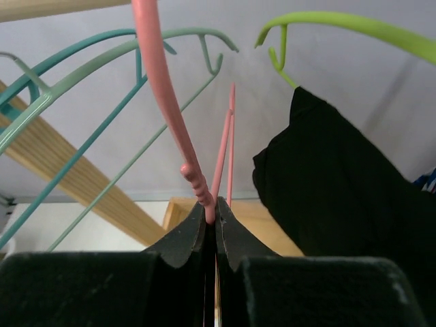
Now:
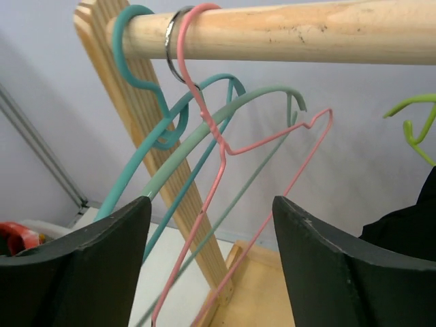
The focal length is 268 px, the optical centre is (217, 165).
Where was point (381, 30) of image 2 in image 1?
out of view
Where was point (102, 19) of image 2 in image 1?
out of view
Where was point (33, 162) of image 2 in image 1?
out of view
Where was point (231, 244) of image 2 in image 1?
[166, 203]
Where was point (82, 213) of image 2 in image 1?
[10, 212]
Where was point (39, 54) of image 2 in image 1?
out of view
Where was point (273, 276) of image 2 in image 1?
hidden
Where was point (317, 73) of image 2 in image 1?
[183, 11]
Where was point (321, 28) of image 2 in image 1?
out of view
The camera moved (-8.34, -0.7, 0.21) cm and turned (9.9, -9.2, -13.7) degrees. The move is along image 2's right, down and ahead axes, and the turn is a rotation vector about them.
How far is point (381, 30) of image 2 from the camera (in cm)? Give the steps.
In image 1: out of view, so can't triangulate
Depth by eye ≈ 12.3 cm
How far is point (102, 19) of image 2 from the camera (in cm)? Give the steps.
In image 1: out of view, so can't triangulate
Depth by eye ≈ 18.7 cm
